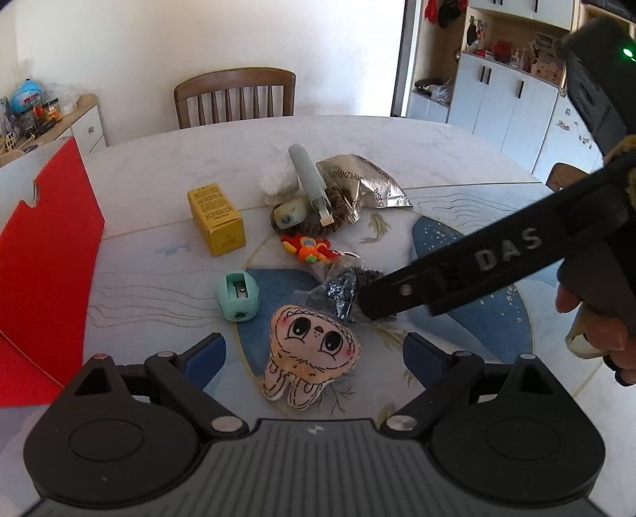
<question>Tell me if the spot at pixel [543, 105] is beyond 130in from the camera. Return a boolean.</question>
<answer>false</answer>
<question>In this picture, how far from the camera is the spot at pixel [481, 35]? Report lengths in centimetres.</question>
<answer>~168.0cm</answer>
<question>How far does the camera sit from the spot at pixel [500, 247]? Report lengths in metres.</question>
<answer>~0.084m</answer>
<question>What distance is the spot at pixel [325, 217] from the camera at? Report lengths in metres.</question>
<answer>~0.253m</answer>
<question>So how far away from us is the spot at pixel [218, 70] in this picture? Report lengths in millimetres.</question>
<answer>~913mm</answer>
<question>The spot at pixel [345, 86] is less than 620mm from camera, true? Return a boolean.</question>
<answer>false</answer>
